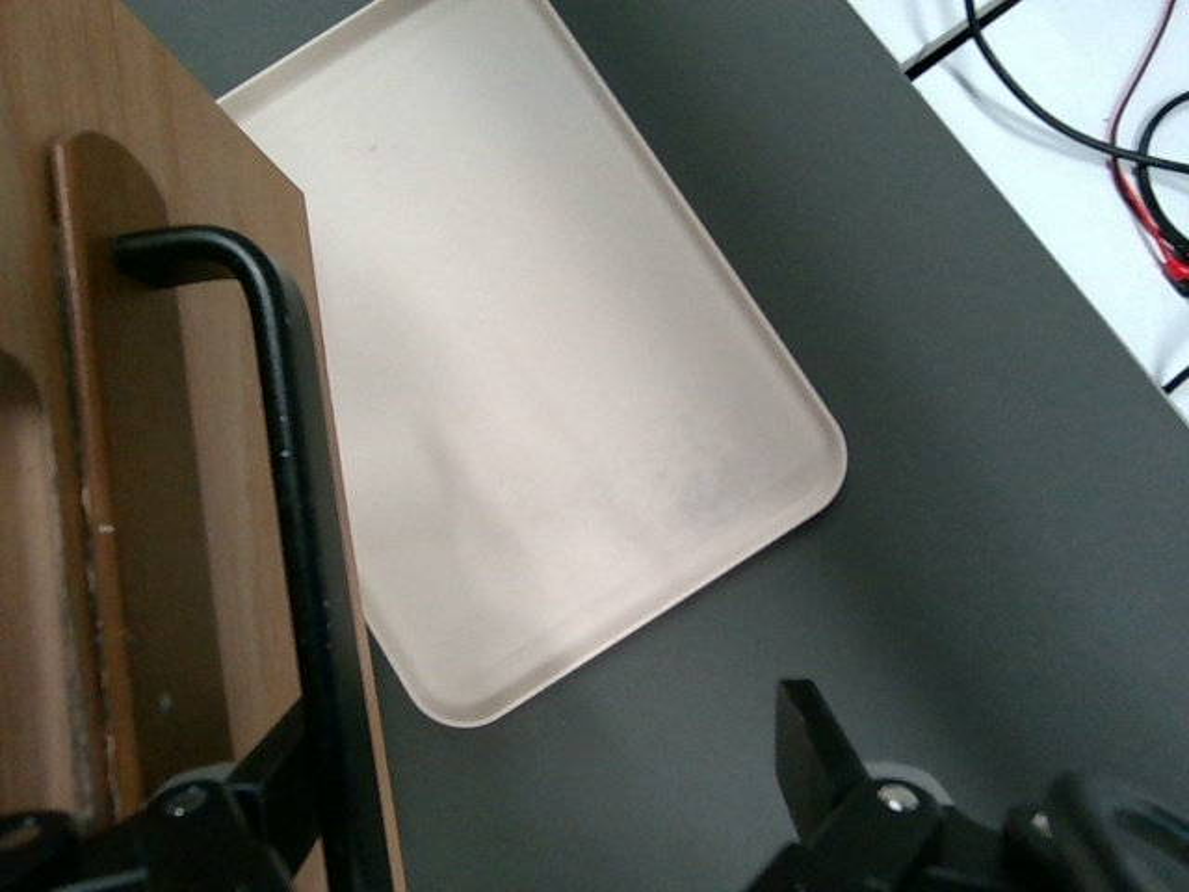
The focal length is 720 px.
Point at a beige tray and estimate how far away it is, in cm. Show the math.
Pixel: (580, 426)
Opposite edges: (299, 50), (658, 615)
Size in the image = √((658 − 299)² + (615 − 50)²) = 669 px
True size ≈ 38.6 cm
Depth = focal length × true size ÷ size in the image = 720 × 38.6 ÷ 669 = 41.5 cm
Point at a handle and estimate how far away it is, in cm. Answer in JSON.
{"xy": [162, 259], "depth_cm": 14.2}
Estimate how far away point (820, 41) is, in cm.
41.1
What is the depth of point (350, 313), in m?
0.41
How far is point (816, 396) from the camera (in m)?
0.39
